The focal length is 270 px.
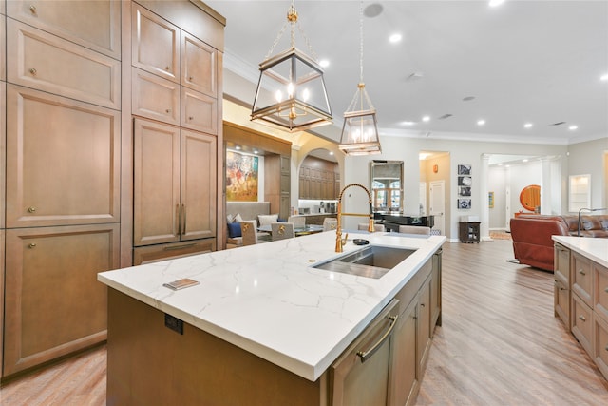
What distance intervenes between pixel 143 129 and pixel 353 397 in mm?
2432

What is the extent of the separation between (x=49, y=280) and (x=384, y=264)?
244cm

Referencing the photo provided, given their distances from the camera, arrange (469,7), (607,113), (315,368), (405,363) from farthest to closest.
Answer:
(607,113)
(469,7)
(405,363)
(315,368)

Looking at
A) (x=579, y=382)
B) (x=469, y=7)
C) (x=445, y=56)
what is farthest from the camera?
(x=445, y=56)

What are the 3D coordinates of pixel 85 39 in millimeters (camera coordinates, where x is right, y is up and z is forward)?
(-1612, 1203, 1955)

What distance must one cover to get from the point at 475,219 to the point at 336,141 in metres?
5.08

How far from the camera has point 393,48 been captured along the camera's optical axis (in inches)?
140

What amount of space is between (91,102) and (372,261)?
2494 millimetres

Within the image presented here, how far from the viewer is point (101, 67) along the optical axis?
203 cm

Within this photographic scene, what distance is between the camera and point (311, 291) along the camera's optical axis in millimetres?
1066

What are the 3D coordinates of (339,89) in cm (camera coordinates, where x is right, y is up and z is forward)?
(67, 212, 498)

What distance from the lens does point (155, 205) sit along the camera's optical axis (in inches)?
92.3

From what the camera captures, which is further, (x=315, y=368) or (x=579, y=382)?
(x=579, y=382)

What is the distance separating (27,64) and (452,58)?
4.61 m

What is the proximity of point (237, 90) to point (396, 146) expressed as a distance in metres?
5.41

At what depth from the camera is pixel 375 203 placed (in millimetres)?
7527

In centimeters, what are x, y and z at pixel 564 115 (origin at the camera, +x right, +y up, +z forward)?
(617, 207, 629)

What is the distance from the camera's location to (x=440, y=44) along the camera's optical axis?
346 centimetres

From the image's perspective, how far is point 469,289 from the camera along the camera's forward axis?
12.2 ft

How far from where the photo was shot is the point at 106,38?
205cm

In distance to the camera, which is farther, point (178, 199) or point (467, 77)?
point (467, 77)

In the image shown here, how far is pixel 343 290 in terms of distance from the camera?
1070 millimetres

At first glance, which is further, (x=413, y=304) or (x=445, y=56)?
(x=445, y=56)
